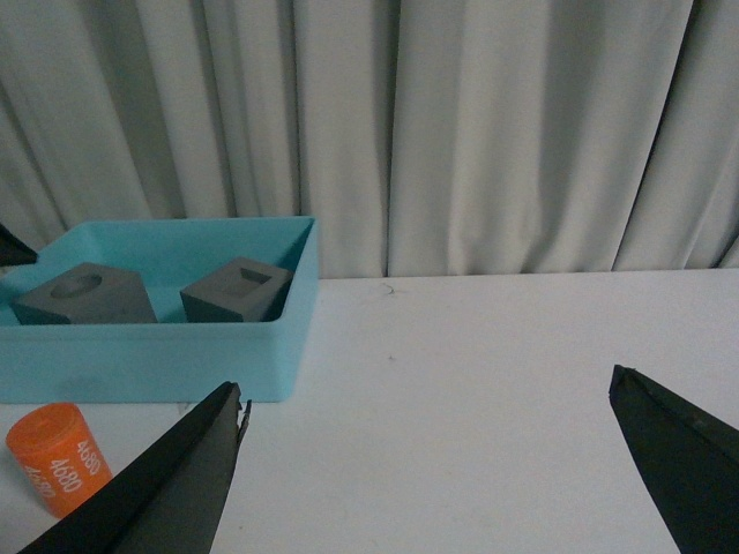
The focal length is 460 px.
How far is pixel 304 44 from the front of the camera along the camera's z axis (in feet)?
1.56

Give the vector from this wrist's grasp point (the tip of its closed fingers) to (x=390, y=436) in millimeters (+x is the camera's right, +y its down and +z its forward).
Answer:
(11, 116, 312)

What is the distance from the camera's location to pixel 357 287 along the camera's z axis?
0.63m

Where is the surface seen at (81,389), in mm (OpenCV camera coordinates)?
(-280, 104, 442)

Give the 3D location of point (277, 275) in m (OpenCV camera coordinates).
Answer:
(-0.100, -0.008, 0.498)

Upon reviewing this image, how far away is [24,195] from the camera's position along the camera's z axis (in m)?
0.59

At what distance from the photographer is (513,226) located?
613 mm

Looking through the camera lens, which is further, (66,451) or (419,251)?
(419,251)

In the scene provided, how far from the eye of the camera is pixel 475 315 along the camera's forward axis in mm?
570

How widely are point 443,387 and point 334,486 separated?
15.2 cm

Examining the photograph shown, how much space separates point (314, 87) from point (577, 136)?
30.9cm

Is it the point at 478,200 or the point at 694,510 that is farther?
the point at 478,200

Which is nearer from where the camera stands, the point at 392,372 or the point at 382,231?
the point at 392,372

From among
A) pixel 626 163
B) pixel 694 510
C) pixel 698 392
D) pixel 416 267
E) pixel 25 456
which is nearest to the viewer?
pixel 694 510

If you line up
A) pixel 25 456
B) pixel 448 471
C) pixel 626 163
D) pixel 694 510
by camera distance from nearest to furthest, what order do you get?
pixel 694 510 < pixel 25 456 < pixel 448 471 < pixel 626 163

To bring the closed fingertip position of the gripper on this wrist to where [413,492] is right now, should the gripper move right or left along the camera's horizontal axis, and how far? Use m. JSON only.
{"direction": "right", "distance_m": 0.027}

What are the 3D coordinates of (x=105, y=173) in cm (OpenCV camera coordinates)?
(-32.8, -13.5, 56.5)

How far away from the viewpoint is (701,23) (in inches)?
18.27

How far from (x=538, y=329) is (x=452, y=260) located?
0.507 ft

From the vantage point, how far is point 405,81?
498 mm

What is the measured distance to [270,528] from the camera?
34.2 cm

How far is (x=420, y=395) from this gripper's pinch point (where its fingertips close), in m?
0.37

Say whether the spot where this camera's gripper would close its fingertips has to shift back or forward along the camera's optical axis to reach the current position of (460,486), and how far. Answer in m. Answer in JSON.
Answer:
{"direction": "forward", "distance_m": 0.268}

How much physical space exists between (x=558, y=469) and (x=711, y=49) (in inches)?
17.81

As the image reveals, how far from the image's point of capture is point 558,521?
0.34 meters

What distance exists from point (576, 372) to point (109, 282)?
19.97 inches

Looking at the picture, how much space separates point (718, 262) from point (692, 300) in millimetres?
120
